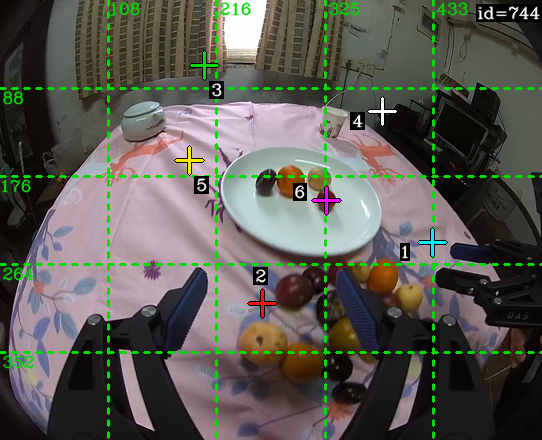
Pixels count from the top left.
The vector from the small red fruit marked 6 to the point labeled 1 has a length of 8.9 inches.
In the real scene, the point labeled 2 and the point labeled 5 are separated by 12.5 inches, point to point.
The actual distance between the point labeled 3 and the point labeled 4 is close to 47.6 inches.
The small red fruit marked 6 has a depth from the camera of 12.1 inches.
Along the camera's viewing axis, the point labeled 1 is 11.6 inches out.
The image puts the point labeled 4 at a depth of 47.5 inches.
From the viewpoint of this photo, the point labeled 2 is 8.4 inches away.
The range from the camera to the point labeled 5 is 15.6 inches.
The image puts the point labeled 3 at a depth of 31.4 inches.
